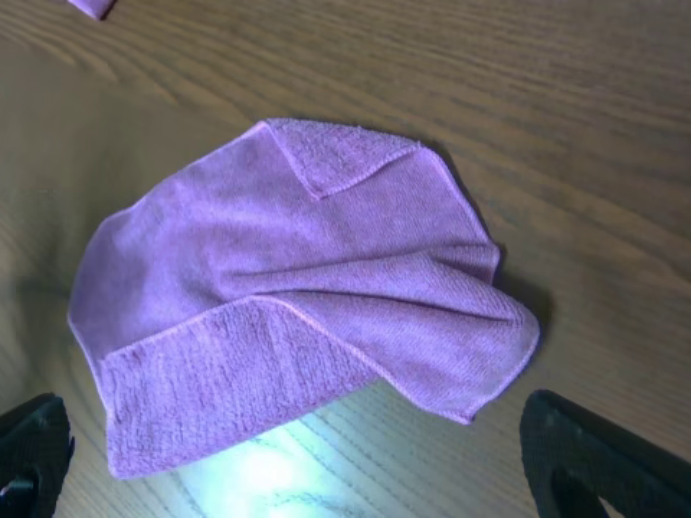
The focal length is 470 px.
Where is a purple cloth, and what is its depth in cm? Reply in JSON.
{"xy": [284, 281], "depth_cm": 30.9}
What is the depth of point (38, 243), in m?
0.413
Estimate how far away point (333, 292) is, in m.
0.295
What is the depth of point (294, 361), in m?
0.298
